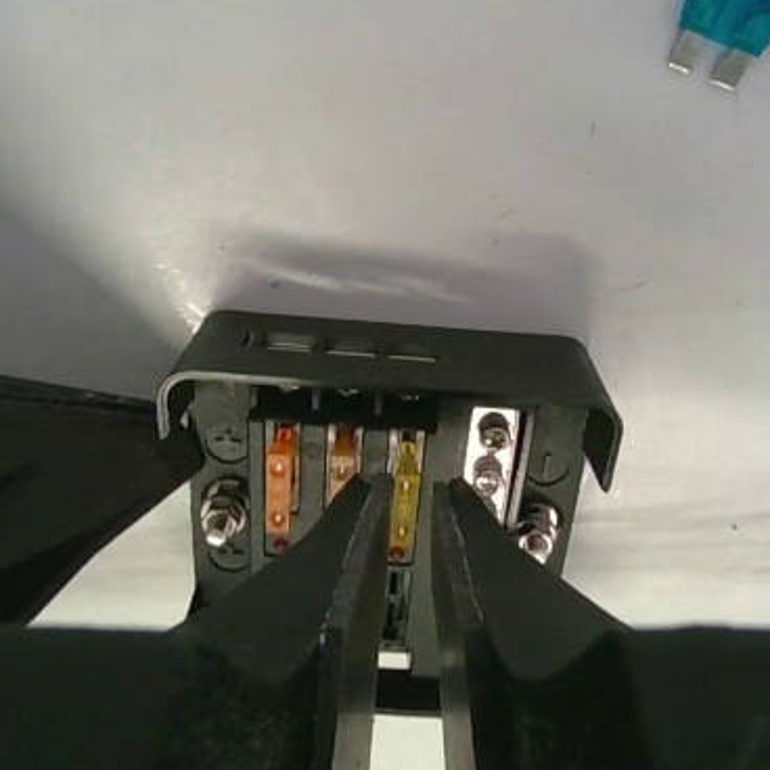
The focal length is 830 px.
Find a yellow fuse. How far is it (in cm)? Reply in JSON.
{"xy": [411, 446], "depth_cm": 16.1}
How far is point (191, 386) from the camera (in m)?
0.16
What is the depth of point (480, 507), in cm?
12.2
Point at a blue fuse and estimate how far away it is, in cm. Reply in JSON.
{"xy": [737, 11], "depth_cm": 14.7}
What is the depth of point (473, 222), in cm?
16.7
